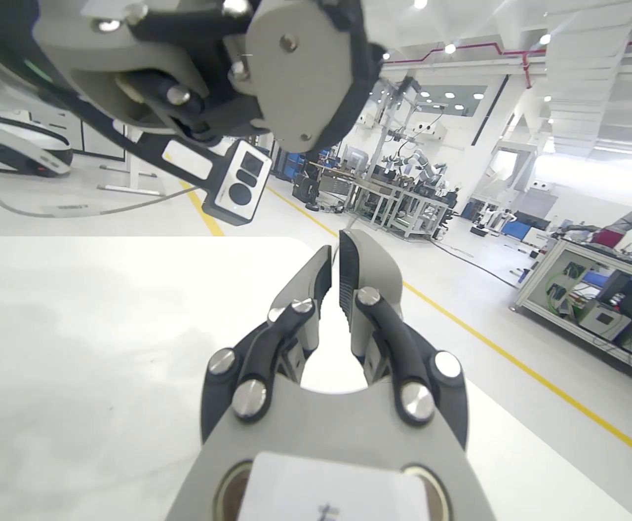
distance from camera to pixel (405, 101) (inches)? 158.5 inches.
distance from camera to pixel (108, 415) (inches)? 7.8 inches.
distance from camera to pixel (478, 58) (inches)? 198.2 inches.
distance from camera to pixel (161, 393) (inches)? 8.9 inches.
